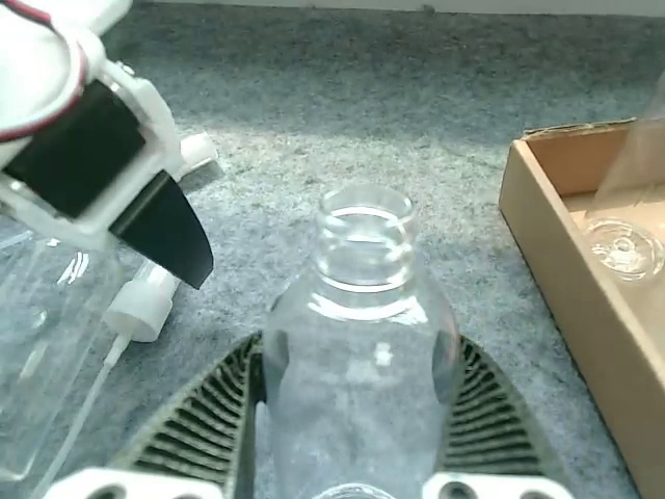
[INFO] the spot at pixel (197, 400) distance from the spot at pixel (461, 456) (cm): 5.2
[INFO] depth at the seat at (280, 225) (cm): Not in frame
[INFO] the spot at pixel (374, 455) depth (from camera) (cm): 11.2
